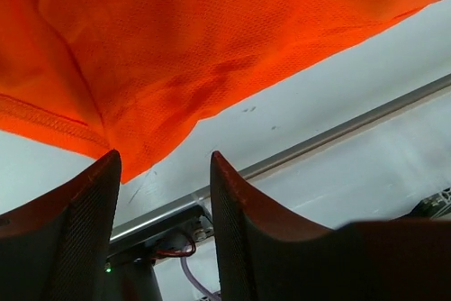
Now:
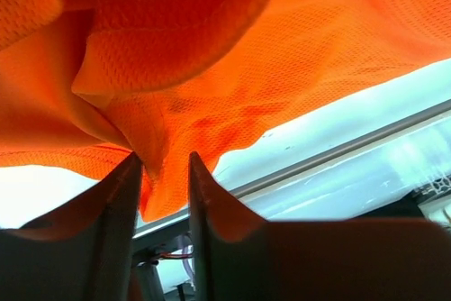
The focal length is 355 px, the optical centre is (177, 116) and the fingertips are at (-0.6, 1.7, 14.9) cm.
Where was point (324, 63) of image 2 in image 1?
[288, 19]
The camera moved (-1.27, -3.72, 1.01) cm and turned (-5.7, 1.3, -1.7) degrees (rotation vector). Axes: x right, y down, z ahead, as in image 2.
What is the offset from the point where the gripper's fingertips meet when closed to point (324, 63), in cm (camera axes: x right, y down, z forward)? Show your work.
In image 1: (288, 19)
Lens distortion: small
Without the rotation = (288, 19) rotated by (5.7, -1.3, 1.7) degrees = (286, -16)
Parallax in y = -16 - 63 = -79 px
Pixels from centre = -16 - 116 = -132 px
Depth = (focal length · move down - pixels from centre · move ahead) / parallax = (355 · (-3.72) - (-132) · 1.01) / (-79) = (-1320.6 - (-133.32)) / (-79) = -1187.28 / (-79) = 15.0 cm
Right of the camera = (x - centre x) · depth / focal length = (324 - 177) · 15.0 / 355 = 6.2 cm
Down from the camera = (y - centre y) · depth / focal length = (63 - 116) · 15.0 / 355 = -2.2 cm
Offset = (right, down, depth) - fingertips = (6.2, -2.2, 15.0) - (-0.6, 1.7, 14.9) = (6.8, -3.9, 0.1) cm
Would closing now pinch that exact spot? no
